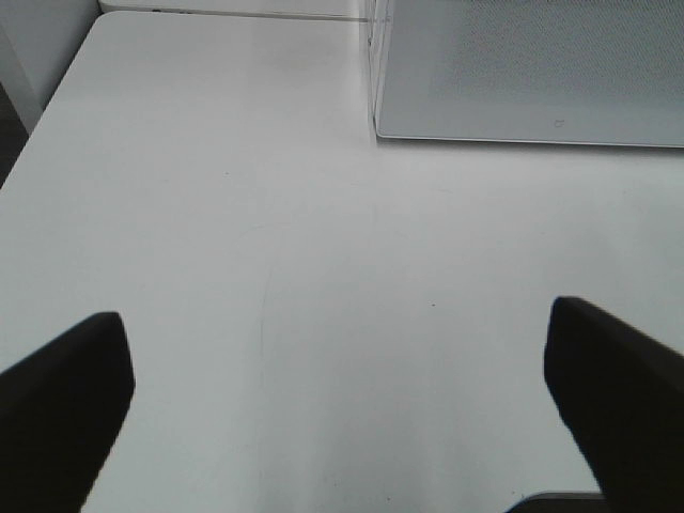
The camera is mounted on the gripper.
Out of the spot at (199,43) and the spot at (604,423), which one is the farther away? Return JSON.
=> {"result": "spot at (199,43)"}
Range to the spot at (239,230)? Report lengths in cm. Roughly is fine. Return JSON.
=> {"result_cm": 46}
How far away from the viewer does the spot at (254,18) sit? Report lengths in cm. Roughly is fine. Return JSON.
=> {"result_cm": 70}
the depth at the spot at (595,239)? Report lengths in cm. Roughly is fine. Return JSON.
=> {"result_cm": 47}
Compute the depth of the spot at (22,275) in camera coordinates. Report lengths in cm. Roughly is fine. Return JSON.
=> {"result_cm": 42}
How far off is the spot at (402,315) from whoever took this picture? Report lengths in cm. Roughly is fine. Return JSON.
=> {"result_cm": 41}
